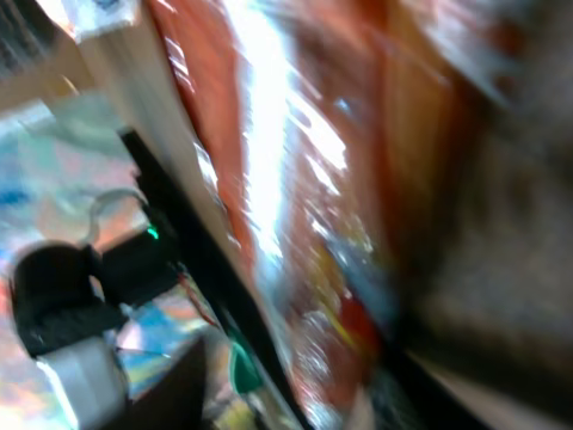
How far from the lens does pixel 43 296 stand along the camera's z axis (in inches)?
12.32

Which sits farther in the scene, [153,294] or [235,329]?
[153,294]

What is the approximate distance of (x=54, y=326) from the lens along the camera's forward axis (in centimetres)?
30.2

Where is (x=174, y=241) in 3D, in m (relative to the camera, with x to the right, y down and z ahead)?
(-0.104, 0.025, 0.359)

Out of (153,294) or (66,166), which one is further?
(66,166)

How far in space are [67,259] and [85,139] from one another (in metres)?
0.565

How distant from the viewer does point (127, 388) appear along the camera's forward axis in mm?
398

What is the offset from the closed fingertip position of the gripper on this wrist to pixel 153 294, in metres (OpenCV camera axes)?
(-0.119, 0.037, 0.253)

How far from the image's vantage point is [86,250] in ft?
1.225

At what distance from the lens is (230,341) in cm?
30.1

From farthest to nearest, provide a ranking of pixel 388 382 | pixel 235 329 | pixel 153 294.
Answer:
pixel 153 294, pixel 235 329, pixel 388 382

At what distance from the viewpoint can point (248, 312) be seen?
0.275m

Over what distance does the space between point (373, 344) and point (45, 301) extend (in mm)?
314

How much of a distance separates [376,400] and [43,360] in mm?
317

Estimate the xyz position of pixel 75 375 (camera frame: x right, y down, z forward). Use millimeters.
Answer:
(-183, 140, 333)

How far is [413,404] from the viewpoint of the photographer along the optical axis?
60 millimetres

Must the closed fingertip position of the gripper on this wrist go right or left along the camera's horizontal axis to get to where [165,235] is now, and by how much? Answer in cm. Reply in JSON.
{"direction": "left", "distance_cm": 11.4}

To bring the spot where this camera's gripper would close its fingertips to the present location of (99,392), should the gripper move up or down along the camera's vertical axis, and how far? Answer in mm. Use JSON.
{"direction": "down", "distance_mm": 133}

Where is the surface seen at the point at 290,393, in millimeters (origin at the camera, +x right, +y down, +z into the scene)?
(2, 107, 231)

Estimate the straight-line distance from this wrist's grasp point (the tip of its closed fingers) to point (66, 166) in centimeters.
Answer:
88.7

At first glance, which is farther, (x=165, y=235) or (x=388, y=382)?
(x=165, y=235)

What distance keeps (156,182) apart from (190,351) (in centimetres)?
32.7

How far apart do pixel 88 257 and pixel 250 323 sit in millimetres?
193

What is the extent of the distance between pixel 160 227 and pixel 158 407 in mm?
329

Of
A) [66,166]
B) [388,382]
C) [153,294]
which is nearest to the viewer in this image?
[388,382]

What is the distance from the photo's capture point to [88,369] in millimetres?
337

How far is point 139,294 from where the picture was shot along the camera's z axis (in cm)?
34.4
